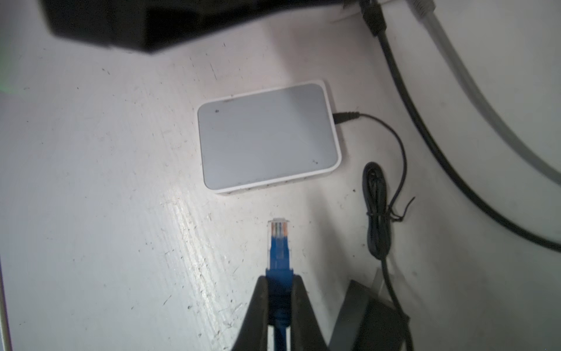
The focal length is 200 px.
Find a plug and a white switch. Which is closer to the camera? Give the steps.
Plug: pixel (278, 240), depth ≈ 9.6 cm
White switch: pixel (266, 137), depth ≈ 14.6 cm
Compare the depths: 9.6 < 14.6
Answer: plug
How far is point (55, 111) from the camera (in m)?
0.180
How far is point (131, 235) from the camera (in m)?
0.158
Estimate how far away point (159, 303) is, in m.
0.148
